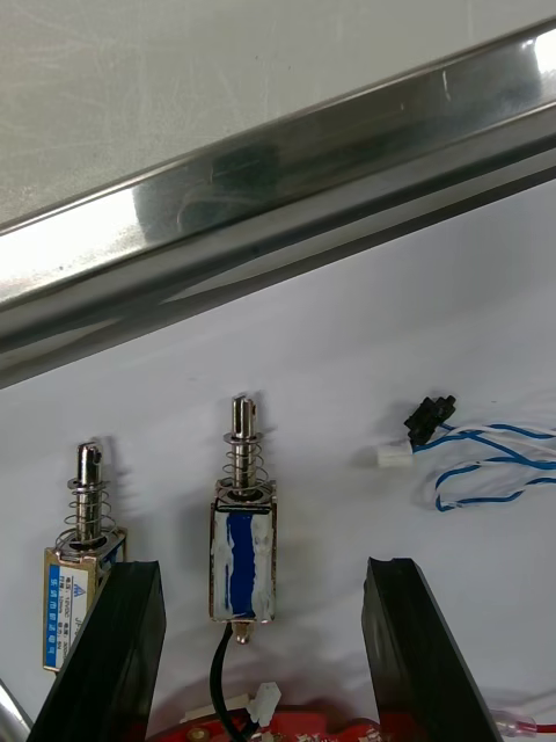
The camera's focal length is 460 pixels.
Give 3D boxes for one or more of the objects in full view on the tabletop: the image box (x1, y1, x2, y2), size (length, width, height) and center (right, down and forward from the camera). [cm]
- metal solenoid: [43, 441, 126, 671], [5.0, 1.6, 1.9], [-4.6, 4.3, 10.8] cm
- metal solenoid: [210, 395, 277, 643], [6.3, 1.5, 1.6], [-0.8, 3.9, 11.2] cm

